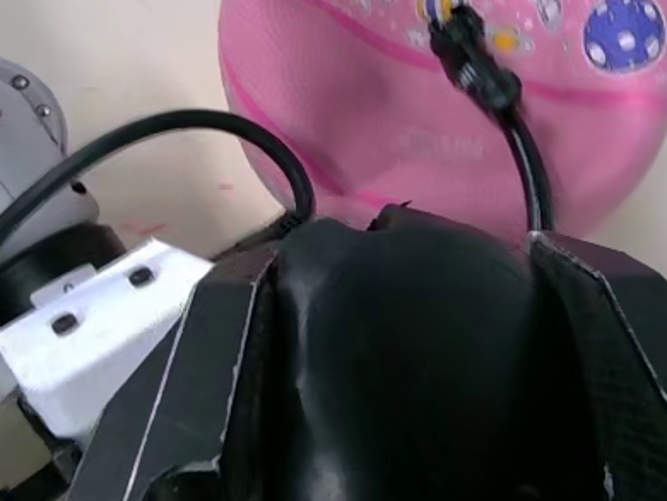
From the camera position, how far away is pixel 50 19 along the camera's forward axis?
0.383 m

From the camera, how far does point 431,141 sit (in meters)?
0.245

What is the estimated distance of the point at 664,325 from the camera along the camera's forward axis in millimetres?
67

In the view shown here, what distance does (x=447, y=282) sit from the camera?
0.082 metres

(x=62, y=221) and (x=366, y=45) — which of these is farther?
(x=366, y=45)

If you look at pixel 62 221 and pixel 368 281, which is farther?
pixel 62 221

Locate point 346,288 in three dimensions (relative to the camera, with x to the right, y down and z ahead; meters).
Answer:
(0.001, 0.004, 0.079)

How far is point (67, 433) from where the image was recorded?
14.6 centimetres

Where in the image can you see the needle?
[448, 26]

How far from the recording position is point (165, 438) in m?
0.060

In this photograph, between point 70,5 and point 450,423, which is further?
point 70,5

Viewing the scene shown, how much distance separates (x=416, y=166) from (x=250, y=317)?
180 millimetres

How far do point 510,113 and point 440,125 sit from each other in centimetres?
3.1

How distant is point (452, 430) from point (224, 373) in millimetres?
25

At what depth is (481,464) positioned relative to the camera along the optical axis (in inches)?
2.81

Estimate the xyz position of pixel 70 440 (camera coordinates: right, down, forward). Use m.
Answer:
(-0.058, 0.042, 0.149)

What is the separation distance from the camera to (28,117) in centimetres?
21.8

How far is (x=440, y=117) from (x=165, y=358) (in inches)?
7.74
